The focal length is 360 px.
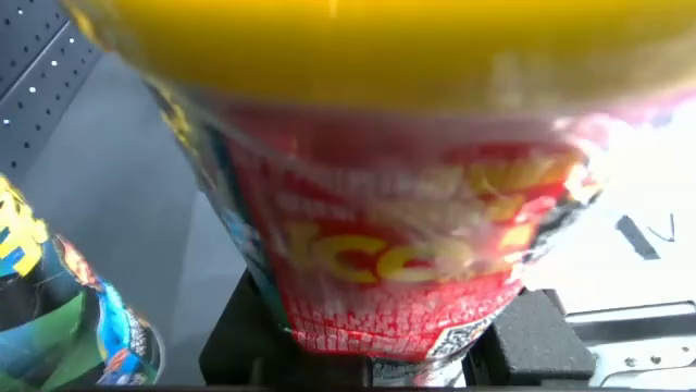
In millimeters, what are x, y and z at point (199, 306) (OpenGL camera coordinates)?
(-97, -68, -237)

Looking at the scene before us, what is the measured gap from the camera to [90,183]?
1.041ft

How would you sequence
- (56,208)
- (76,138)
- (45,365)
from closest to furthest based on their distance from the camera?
(45,365) < (56,208) < (76,138)

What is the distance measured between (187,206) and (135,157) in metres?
0.092

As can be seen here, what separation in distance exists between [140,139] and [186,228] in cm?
13.6

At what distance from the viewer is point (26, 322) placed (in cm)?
12.5

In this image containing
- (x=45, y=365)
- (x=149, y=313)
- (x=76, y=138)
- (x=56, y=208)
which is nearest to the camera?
(x=45, y=365)

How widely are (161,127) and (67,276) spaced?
261 mm

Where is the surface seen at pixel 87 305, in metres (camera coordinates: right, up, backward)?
(-0.109, -0.043, -0.151)

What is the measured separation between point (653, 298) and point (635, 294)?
0.057 feet

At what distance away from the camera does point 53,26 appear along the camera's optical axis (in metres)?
0.402

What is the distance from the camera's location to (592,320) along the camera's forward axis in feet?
1.311

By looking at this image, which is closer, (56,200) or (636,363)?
(56,200)

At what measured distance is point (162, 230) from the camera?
0.280 metres

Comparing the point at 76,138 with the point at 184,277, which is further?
the point at 76,138

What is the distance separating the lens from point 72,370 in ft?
0.488

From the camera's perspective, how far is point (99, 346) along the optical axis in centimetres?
15.8

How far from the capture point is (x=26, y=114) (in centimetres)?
34.3

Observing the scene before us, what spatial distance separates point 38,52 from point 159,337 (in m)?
0.343

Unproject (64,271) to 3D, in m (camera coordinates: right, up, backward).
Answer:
(-0.109, -0.027, -0.139)

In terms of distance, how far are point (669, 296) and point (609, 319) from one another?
77 millimetres

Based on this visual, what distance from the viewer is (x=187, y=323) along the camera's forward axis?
23.0 centimetres

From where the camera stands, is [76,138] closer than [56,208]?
No
